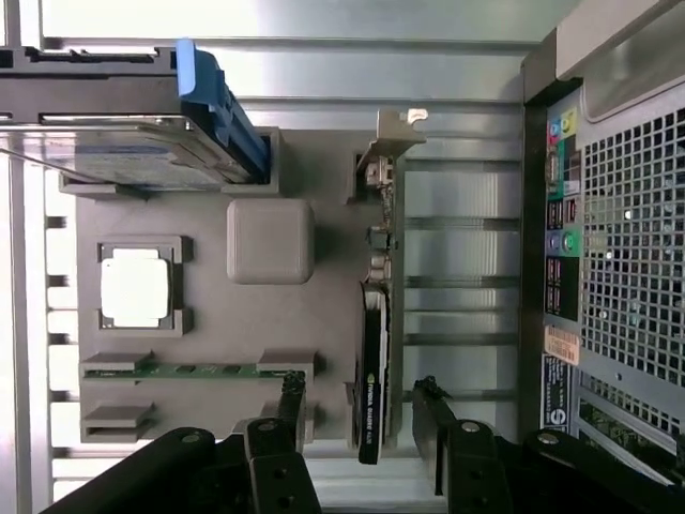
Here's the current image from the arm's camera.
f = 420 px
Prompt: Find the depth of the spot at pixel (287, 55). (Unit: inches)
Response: 11.2

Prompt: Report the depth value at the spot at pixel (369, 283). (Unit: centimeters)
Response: 22.2

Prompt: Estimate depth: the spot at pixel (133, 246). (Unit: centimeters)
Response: 27.0

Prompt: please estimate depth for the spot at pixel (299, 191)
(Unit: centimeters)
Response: 28.3

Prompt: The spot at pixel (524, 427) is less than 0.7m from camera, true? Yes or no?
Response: yes

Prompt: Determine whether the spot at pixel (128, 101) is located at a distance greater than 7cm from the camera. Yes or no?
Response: yes

